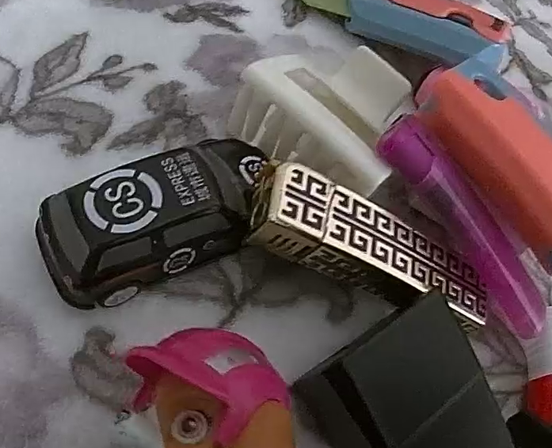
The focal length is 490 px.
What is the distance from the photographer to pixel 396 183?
161 millimetres

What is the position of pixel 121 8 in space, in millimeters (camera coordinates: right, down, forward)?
(-59, -98, 192)

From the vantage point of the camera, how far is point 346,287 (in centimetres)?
15.0

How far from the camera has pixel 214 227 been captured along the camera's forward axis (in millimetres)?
127

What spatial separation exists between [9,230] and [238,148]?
0.243ft

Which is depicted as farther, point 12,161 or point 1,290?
point 12,161

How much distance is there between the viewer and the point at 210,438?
82 mm

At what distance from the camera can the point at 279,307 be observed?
0.141 m

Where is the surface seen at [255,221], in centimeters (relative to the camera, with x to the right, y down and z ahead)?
(-0.5, -0.1, 12.9)

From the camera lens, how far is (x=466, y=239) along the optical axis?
5.56 inches

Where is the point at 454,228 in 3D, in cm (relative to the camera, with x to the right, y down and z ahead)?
(5.4, -0.1, 14.1)

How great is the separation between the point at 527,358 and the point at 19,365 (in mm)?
164

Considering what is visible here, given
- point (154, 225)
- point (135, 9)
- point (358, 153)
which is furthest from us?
point (135, 9)

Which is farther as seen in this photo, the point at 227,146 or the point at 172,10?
the point at 172,10

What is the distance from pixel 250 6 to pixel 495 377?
178 mm

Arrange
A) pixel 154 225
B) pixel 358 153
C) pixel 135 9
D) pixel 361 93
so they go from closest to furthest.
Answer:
pixel 154 225
pixel 358 153
pixel 361 93
pixel 135 9

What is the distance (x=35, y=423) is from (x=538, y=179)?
0.521 ft

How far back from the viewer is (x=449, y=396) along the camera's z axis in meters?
0.112

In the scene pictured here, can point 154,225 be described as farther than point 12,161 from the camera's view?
No

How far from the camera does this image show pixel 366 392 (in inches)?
4.15

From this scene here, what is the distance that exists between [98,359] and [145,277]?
2.6cm

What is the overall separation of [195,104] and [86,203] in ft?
0.236

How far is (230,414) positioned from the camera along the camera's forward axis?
3.27 inches
